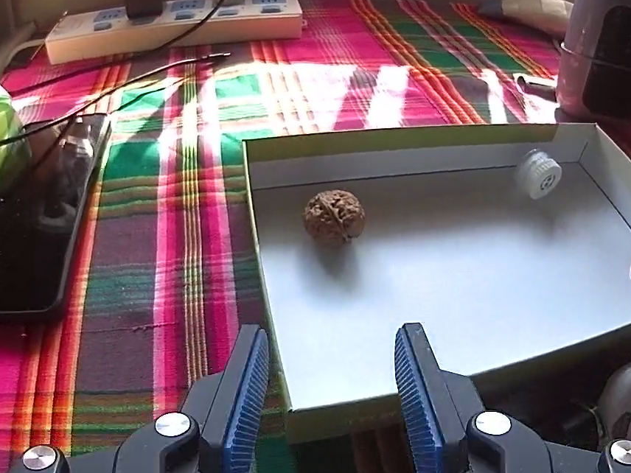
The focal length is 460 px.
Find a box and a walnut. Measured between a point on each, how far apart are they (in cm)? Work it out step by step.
Box: pixel (520, 287), depth: about 21.8 cm
Walnut: pixel (332, 217), depth: about 21.3 cm
Gap across the image: about 10.3 cm
Depth gap = 21.8 - 21.3 = 0.5 cm
Distance = sqrt(gap across the image^2 + depth gap^2) = sqrt(10.3^2 + 0.5^2) = 10.3 cm
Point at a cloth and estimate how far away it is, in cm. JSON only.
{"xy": [21, 390], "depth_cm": 15.7}
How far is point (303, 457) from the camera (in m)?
0.16
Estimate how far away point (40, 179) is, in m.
0.24
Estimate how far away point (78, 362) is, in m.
0.17
